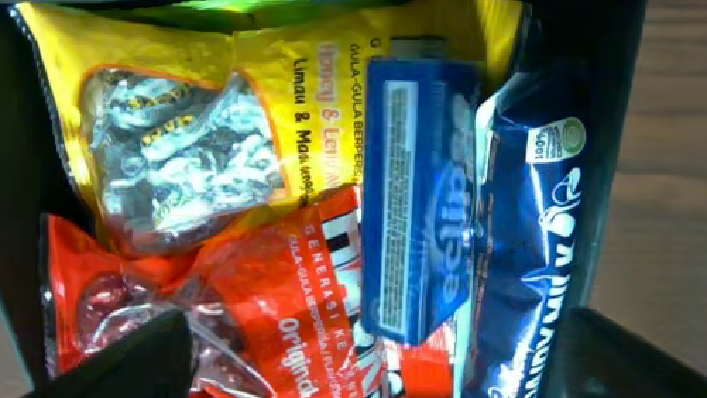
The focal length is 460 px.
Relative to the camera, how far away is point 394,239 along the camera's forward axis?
0.127 metres

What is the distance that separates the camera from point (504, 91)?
0.121 metres

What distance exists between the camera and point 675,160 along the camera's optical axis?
187 millimetres

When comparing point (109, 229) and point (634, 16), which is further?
point (109, 229)

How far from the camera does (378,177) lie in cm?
12.4

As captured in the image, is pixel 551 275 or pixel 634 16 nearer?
pixel 634 16

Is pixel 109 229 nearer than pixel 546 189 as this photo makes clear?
No

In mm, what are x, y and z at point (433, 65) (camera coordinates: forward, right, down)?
(111, 20, -33)

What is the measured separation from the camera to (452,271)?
13.7 cm

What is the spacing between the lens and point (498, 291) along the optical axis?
14.3 centimetres

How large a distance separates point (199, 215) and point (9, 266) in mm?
68

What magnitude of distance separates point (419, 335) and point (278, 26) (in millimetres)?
108

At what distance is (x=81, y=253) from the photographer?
0.564 feet

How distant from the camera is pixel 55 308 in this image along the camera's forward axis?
0.174 meters

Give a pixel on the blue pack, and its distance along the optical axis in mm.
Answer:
[409, 206], 122 mm

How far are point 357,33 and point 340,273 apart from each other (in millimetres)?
80

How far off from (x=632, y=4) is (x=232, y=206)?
0.432ft

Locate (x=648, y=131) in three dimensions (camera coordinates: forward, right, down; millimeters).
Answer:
(184, 123, -28)
